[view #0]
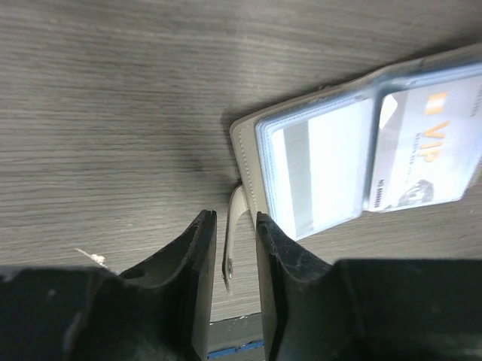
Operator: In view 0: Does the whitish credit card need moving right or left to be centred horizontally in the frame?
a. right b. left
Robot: b
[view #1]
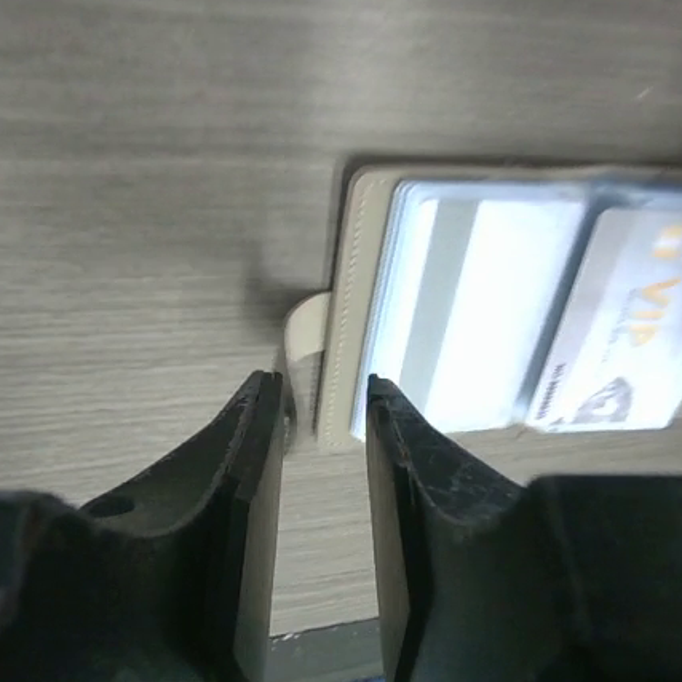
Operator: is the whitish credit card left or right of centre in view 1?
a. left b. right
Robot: b
